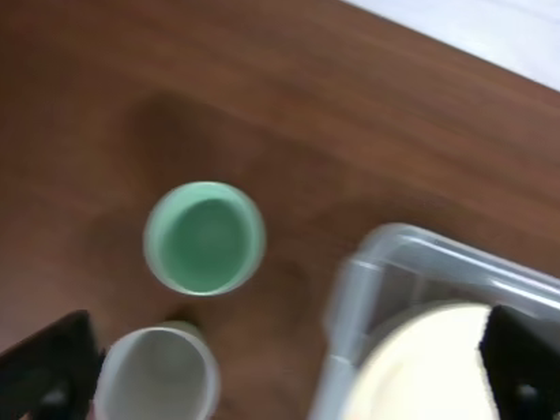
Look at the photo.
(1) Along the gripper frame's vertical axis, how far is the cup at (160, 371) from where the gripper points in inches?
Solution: Down by 9 inches.
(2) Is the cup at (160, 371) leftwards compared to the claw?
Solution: Yes.
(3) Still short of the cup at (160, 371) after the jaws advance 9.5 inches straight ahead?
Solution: No.
